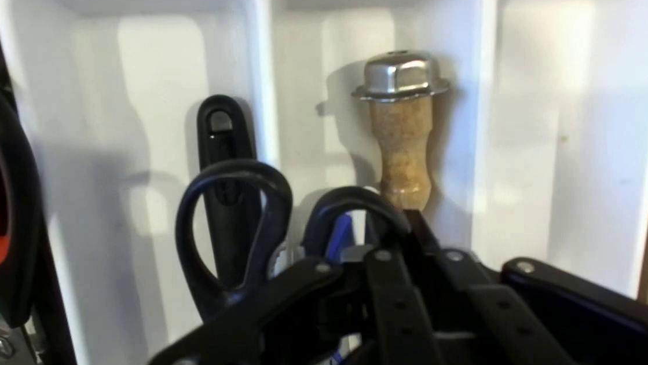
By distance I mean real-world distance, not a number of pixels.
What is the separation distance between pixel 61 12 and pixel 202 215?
10.9 cm

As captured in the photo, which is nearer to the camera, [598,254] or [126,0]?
[126,0]

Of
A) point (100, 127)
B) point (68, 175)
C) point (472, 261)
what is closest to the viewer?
point (472, 261)

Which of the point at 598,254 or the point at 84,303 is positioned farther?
the point at 598,254

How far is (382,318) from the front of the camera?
0.092 m

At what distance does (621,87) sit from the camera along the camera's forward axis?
22.5 cm

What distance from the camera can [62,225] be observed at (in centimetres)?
17.4

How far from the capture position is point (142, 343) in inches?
8.99

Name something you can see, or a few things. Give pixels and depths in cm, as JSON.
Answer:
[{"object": "black handle", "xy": [233, 214], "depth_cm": 17.8}, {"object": "divider", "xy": [266, 81], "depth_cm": 17.3}, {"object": "capped wooden handle", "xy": [403, 139], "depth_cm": 20.1}]

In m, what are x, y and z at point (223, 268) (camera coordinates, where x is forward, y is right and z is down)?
(0.189, -0.045, 0.039)

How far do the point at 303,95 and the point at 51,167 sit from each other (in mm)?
117

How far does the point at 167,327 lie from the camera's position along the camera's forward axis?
0.229m

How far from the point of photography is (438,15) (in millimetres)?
206

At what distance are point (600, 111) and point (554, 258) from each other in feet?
0.300

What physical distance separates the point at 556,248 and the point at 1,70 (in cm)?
30.5

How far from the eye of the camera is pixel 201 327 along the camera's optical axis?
0.311 feet

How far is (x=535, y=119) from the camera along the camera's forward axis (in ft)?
0.804

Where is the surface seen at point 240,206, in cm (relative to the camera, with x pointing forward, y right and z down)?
(17.7, -3.5, 1.0)
